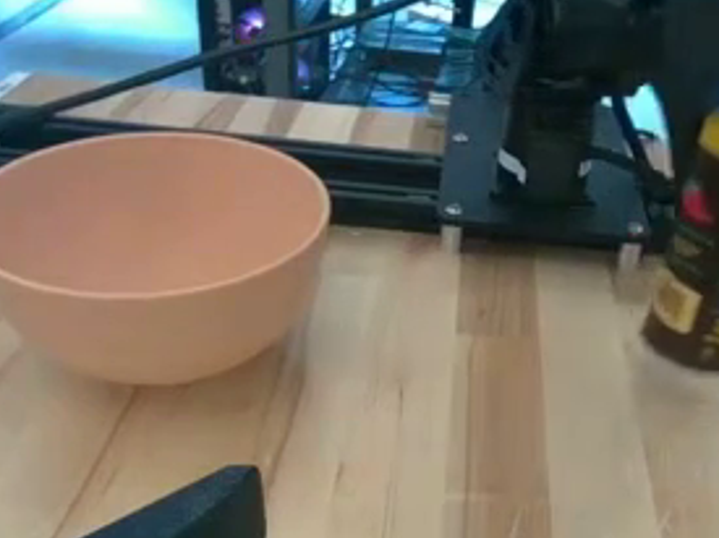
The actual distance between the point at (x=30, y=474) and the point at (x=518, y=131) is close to 308 mm.
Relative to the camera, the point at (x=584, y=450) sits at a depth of 358 mm.
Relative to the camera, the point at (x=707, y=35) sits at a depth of 266 mm.
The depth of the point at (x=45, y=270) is 410 mm.
